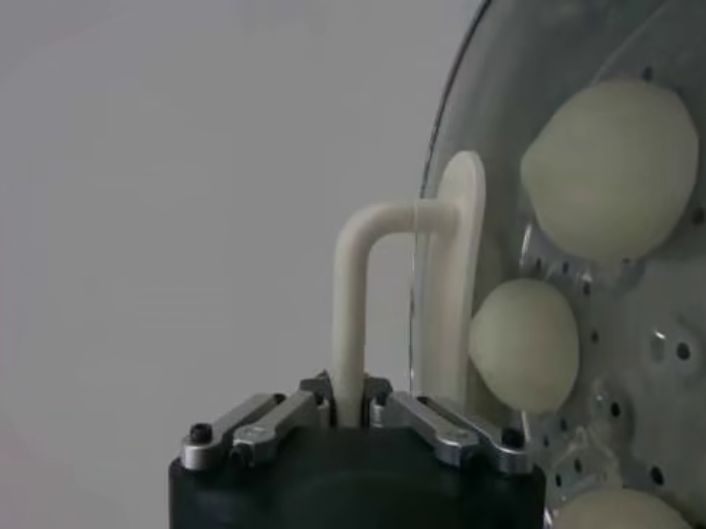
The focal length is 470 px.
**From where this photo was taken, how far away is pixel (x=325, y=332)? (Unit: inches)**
approximately 21.1 in

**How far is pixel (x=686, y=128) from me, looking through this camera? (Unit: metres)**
approximately 0.193 m

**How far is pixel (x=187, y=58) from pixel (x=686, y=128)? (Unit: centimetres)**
approximately 43.7 cm

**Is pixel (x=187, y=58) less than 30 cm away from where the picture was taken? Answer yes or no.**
no

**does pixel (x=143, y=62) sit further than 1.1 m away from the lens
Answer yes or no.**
no

